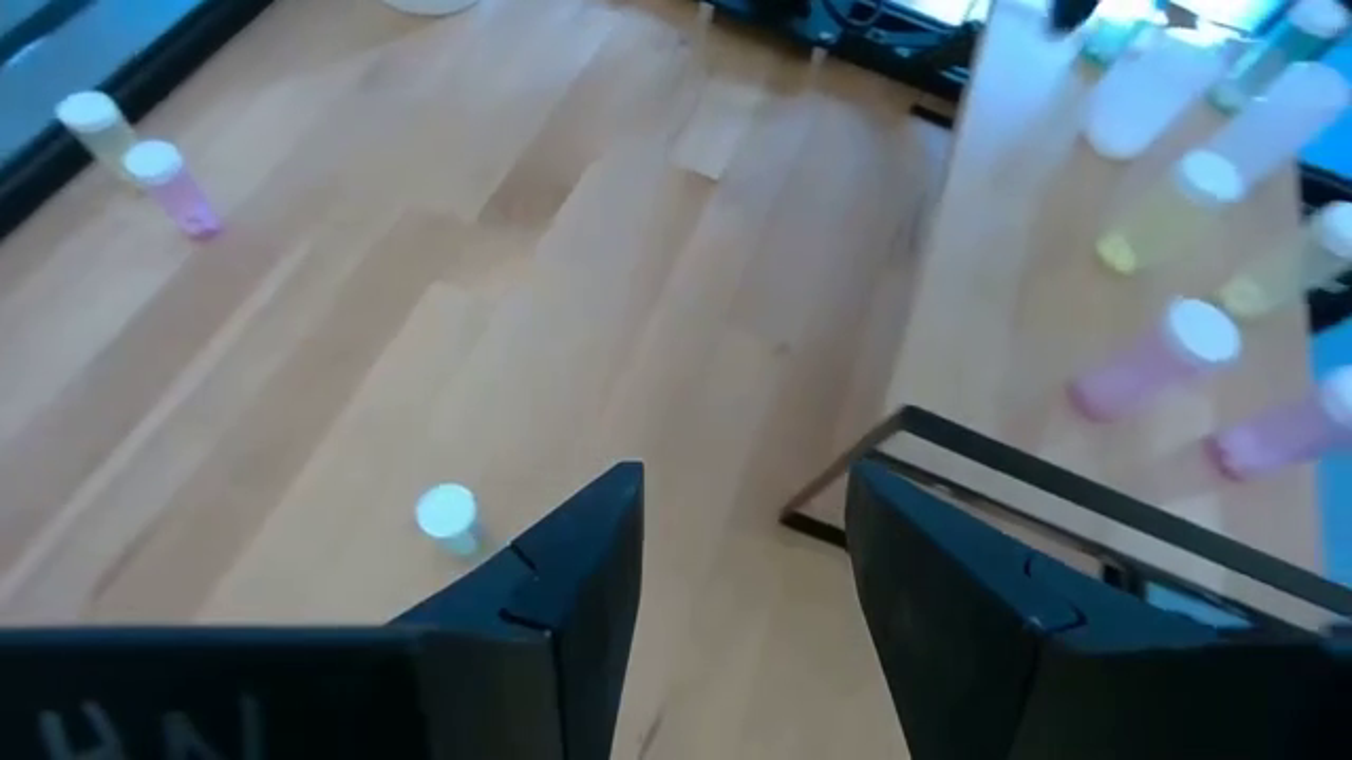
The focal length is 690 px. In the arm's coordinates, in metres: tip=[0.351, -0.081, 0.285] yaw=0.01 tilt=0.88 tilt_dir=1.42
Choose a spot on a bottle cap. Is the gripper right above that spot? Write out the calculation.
Bottle cap: at (153, 161)
Where the gripper would land: (598, 690)
Error right in the image ≈ -0.277 m
Error up in the image ≈ 0.268 m
Image right, in the arm's axes = (cos(yaw), sin(yaw)) = (cos(0.01), sin(0.01)) = (1.000, 0.010)
Image up, in the arm's axes = (-sin(yaw), cos(yaw)) = (-0.010, 1.000)
Move = error right × image right + error up × image up = -0.277 × (1.000, 0.010) + 0.268 × (-0.010, 1.000) = (-0.280, 0.265) m
Goal = tip + move = (0.351, -0.081) + (-0.280, 0.265) = (0.071, 0.184) m
Length of the move = √((-0.280)² + 0.265²) = 0.386 m
Lined up (within 0.02 m)? 0.386 ≥ 0.02, so no
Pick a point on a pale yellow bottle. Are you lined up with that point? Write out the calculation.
Pale yellow bottle: at (1302, 264)
Where the gripper would land: (598, 690)
Error right in the image ≈ 0.292 m
Error up in the image ≈ 0.161 m
Image right, in the arm's axes = (cos(yaw), sin(yaw)) = (cos(0.01), sin(0.01)) = (1.000, 0.010)
Image up, in the arm's axes = (-sin(yaw), cos(yaw)) = (-0.010, 1.000)
Move = error right × image right + error up × image up = 0.292 × (1.000, 0.010) + 0.161 × (-0.010, 1.000) = (0.290, 0.164) m
Goal = tip + move = (0.351, -0.081) + (0.290, 0.164) = (0.641, 0.083) m
Length of the move = √(0.290² + 0.164²) = 0.333 m
Lined up (within 0.02 m)? 0.333 ≥ 0.02, so no
